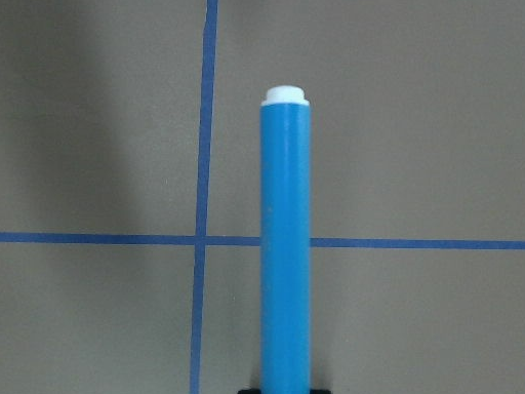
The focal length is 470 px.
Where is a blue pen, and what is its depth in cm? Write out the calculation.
Position in the image: (285, 109)
Edge pixels: (261, 246), (309, 246)
Span in the image = 309 - 261 = 48 px
Physical span: about 1.4 cm
Depth = focal length * physical span / span in the image = 470 * 1.4 / 48 = 13.7 cm
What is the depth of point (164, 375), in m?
0.50
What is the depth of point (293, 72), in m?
0.39
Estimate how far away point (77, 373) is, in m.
0.49
